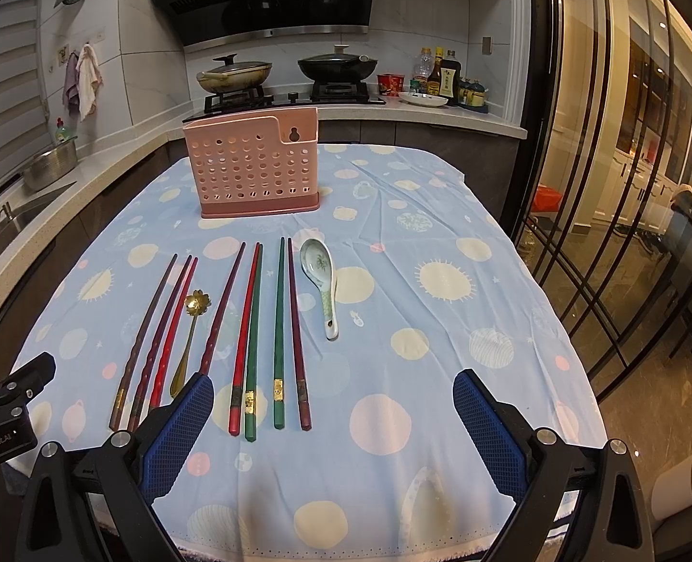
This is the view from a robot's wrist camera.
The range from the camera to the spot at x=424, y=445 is 18.3cm.
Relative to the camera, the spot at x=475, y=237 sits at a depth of 38.8cm.
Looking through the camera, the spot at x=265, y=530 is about 13.3cm away.
